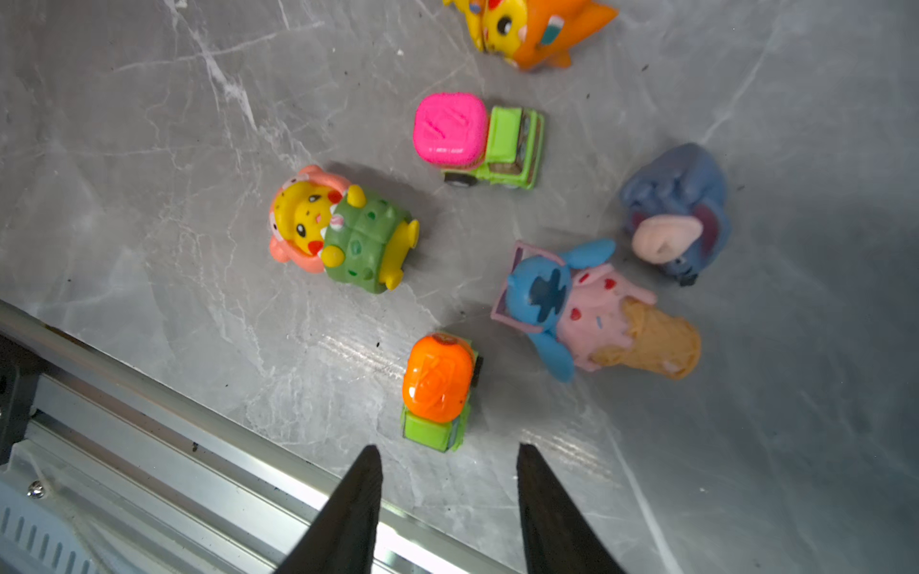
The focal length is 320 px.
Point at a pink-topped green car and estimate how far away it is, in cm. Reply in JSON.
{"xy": [477, 142], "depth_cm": 12.3}
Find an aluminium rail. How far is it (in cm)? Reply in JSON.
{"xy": [148, 397], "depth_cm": 18.9}
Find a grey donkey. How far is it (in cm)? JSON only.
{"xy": [676, 214], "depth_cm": 11.7}
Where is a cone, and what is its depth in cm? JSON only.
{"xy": [587, 309], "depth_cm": 11.3}
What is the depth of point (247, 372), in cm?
17.6
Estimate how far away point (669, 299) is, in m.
0.14
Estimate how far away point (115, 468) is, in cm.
19.3
